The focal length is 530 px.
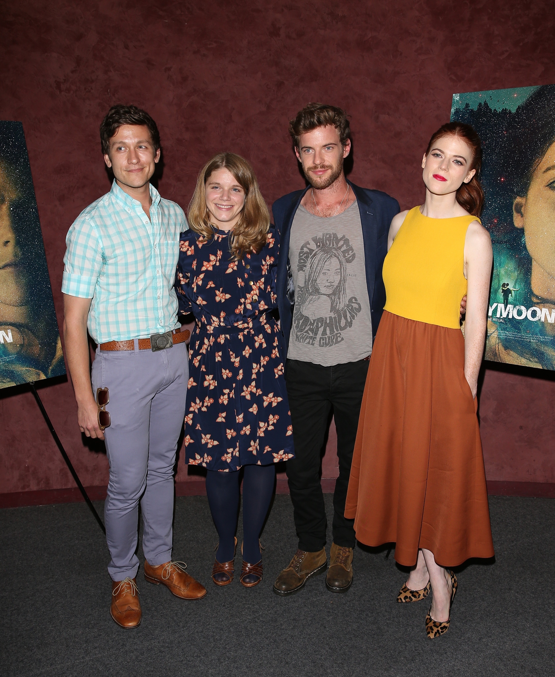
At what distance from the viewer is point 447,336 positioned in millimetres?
1943

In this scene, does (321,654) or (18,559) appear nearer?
(321,654)

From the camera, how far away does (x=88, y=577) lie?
251cm

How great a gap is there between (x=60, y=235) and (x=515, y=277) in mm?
2397

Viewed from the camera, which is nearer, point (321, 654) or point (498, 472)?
point (321, 654)

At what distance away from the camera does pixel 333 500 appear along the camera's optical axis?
8.71 feet

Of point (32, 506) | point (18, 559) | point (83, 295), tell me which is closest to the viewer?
point (83, 295)

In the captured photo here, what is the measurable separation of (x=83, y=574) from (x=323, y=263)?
1.86 m

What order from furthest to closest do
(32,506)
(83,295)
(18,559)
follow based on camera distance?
(32,506) → (18,559) → (83,295)

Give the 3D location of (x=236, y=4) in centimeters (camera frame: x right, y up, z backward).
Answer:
(-22, 176, -278)

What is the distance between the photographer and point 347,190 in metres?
2.30

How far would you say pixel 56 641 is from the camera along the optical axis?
212 cm

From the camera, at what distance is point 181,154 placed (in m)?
2.94

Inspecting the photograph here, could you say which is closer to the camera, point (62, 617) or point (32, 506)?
point (62, 617)

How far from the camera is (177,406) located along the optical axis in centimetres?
228

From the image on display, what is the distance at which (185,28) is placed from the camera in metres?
2.79

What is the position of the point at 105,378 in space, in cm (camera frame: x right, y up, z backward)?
(-68, -16, -209)

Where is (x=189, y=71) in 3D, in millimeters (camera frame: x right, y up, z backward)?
(-471, 1430, -2832)

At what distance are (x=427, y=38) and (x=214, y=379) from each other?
211 cm

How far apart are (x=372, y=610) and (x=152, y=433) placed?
121cm

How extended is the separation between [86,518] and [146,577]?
2.45ft

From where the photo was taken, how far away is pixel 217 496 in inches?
91.1

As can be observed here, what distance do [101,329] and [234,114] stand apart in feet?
4.97
